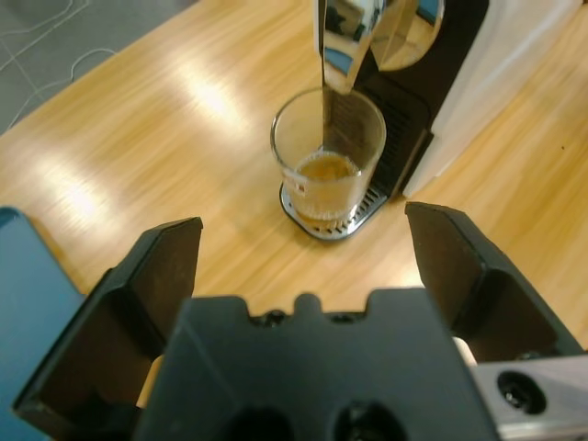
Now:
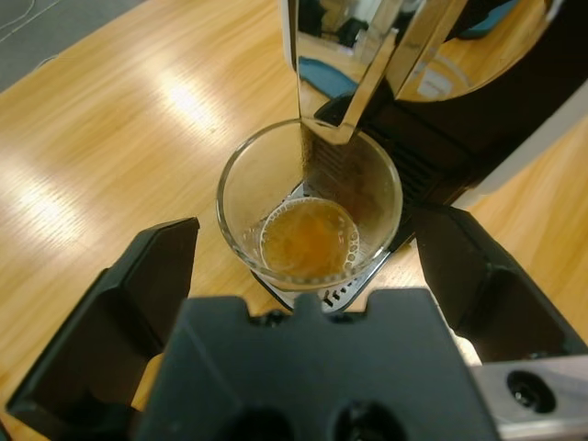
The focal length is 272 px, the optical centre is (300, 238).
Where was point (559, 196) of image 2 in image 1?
[532, 162]
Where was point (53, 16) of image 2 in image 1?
[92, 13]
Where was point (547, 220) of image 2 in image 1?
[519, 181]
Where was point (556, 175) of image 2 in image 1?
[531, 145]
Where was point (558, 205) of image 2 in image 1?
[530, 169]
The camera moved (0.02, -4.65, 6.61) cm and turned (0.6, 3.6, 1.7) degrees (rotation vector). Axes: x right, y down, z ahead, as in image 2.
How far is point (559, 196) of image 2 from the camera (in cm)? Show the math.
Match in image 1: (532, 162)
Lens distortion: small
Without the rotation = (532, 162) rotated by (-0.6, -3.6, -1.7) degrees = (501, 162)
Parallax in x = 501 - 559 = -58 px
Pixels from centre = 501 - 300 = 201 px
Depth = (focal length * move right - pixels from centre * move ahead) / parallax = (272 * 0.02 - 201 * 6.61) / (-58) = (5.44 - 1328.61) / (-58) = -1323.17 / (-58) = 22.8 cm
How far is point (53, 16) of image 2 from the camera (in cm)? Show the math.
Match in image 1: (92, 13)
Lens distortion: too large to triangulate
Depth by eye: about 146.2 cm
